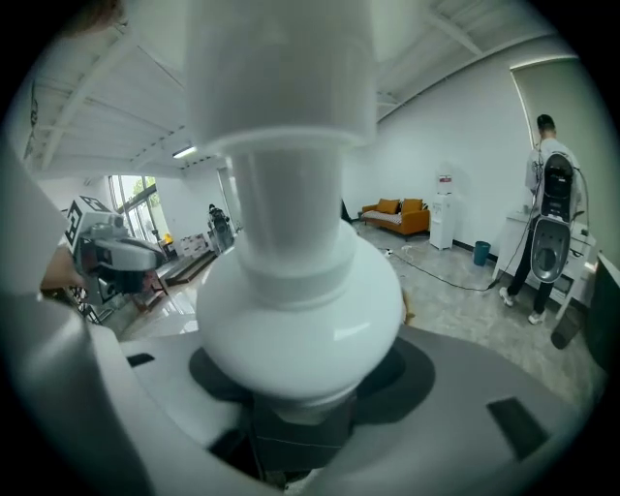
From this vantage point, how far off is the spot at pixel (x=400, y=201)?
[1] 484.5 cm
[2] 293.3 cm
2

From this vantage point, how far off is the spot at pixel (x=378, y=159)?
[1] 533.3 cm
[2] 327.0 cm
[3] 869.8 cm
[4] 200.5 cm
2

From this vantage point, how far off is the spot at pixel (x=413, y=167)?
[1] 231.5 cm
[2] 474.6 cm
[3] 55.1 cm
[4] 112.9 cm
1

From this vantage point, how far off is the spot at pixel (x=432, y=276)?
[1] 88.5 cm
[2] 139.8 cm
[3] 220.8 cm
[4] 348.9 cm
2

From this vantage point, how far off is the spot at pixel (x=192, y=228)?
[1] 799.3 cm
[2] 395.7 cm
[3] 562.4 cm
2

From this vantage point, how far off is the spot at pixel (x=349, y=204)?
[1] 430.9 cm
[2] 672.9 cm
1

